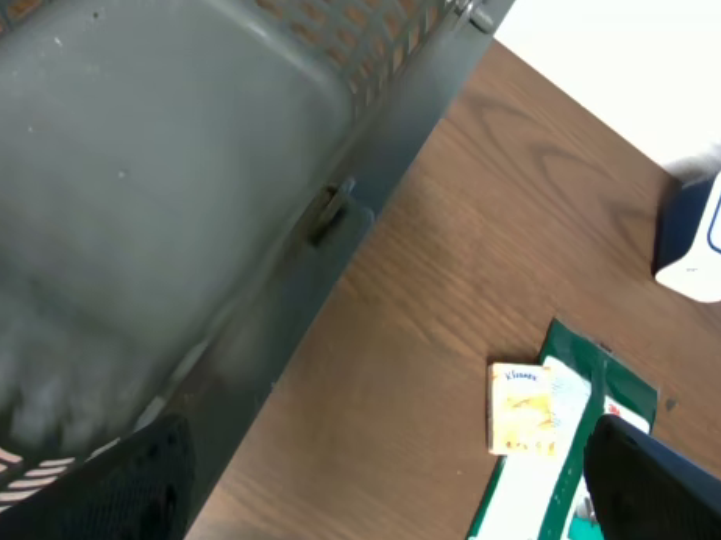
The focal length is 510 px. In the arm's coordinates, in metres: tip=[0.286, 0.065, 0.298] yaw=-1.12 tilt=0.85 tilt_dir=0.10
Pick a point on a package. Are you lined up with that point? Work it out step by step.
Package: at (536, 509)
Going straight down, the gripper lands at: (232, 434)
Error right in the picture ≈ 0.253 m
Error up in the picture ≈ -0.059 m
Picture right, in the arm's axes = (cos(yaw), sin(yaw)) = (cos(-1.12), sin(-1.12)) = (0.436, -0.900)
Picture up, in the arm's axes = (-sin(yaw), cos(yaw)) = (0.900, 0.436)
Move = error right × picture right + error up × picture up = 0.253 × (0.436, -0.900) + (-0.059) × (0.900, 0.436) = (0.057, -0.253) m
Target = tip + move = (0.286, 0.065) + (0.057, -0.253) = (0.343, -0.188) m
Length of the move = √(0.057² + (-0.253)²) = 0.259 m
Lined up (within 0.02 m)? 0.259 ≥ 0.02, so no
